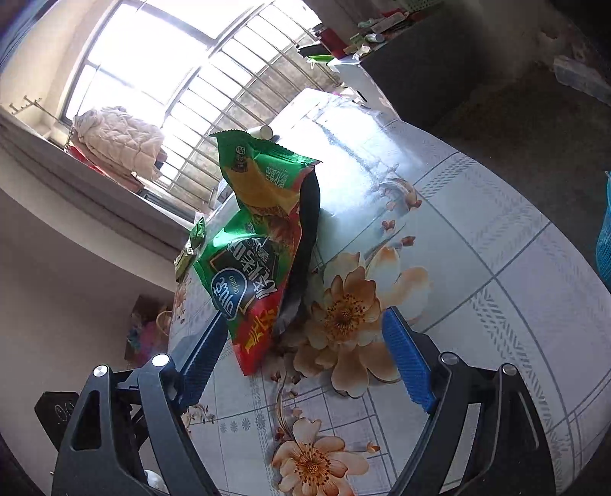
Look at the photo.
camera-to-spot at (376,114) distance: 10.0 inches
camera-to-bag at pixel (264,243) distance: 8.4 inches
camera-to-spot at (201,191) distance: 87.3 inches
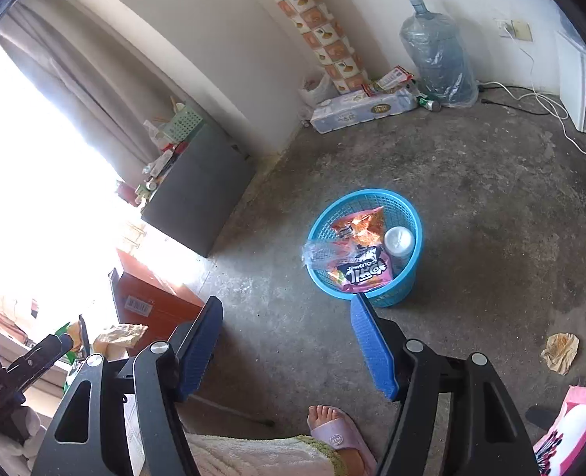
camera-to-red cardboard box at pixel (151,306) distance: 27.9 inches
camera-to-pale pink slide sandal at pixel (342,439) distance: 15.4 inches
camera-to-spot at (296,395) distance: 22.4 inches
